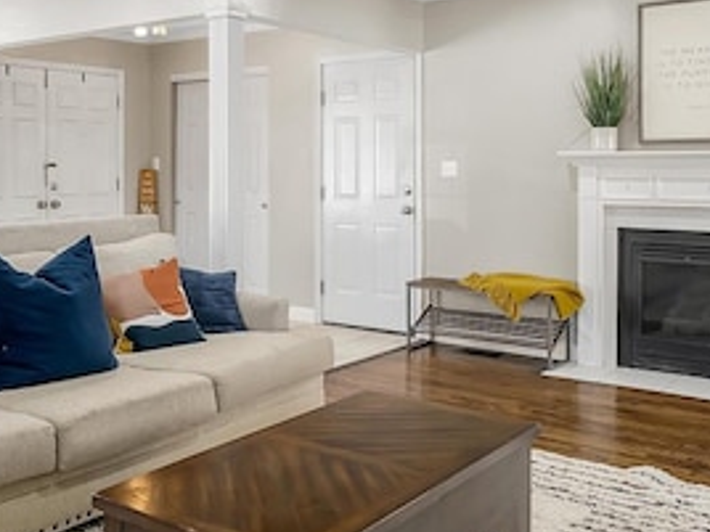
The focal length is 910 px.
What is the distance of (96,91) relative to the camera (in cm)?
744

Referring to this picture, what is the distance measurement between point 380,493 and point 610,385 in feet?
11.4

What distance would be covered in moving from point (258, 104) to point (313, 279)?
1473 millimetres

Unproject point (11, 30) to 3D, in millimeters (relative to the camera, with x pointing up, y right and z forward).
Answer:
(1568, -2287, 5727)

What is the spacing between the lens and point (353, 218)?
22.6ft

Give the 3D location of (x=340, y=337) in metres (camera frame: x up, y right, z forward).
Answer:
(-0.49, -0.12, 6.58)

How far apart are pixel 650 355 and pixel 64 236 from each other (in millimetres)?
3590

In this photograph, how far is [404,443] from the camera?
2.64 metres

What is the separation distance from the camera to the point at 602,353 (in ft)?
19.1

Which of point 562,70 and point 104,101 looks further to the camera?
point 104,101

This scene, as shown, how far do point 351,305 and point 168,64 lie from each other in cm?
278

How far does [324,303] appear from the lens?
7085 millimetres

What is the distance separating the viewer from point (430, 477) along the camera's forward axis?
2363 millimetres

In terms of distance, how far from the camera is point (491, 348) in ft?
20.6

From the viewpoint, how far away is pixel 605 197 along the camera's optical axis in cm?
569

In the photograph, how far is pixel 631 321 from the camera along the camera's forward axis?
19.0 ft

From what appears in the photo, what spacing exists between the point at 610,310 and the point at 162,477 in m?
4.05

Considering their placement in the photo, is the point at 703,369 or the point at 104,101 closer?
the point at 703,369

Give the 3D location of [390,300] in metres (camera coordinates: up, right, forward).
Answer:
(-0.23, 0.24, 6.78)

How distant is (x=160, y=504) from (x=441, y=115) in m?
4.68

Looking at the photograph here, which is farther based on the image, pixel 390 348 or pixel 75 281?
pixel 390 348

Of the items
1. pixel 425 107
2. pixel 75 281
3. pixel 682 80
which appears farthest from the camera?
pixel 425 107

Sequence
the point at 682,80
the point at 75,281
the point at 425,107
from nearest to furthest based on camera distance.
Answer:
the point at 75,281, the point at 682,80, the point at 425,107
